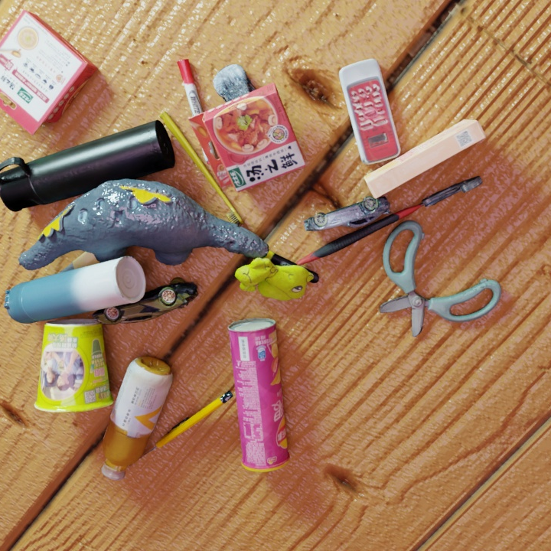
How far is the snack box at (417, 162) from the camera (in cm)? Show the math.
Edge pixels: (367, 188), (481, 125)
Real size across the line of sight ≈ 17.0 cm
Size in the image = √((481 - 367)² + (188 - 125)²) = 130 px
Focal length ≈ 700 px
Distance from the camera = focal length · real size / size in the image = 700 · 17.0 / 130 = 91.5 cm
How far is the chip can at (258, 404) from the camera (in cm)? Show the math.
Edge pixels: (251, 318), (267, 471)
Real size across the line of sight ≈ 22.2 cm
Size in the image = √((267 - 251)² + (471 - 318)²) = 154 px
Distance from the camera = focal length · real size / size in the image = 700 · 22.2 / 154 = 100.9 cm
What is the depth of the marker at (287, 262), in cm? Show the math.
Edge pixels: (267, 254), (318, 280)
Real size across the line of sight ≈ 8.2 cm
Size in the image = √((318 - 267)² + (280 - 254)²) = 57 px
Distance from the camera = focal length · real size / size in the image = 700 · 8.2 / 57 = 100.7 cm
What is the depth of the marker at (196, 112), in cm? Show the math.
Edge pixels: (183, 59), (208, 163)
Real size across the line of sight ≈ 14.8 cm
Size in the image = √((208 - 183)² + (163 - 59)²) = 107 px
Distance from the camera = focal length · real size / size in the image = 700 · 14.8 / 107 = 96.8 cm
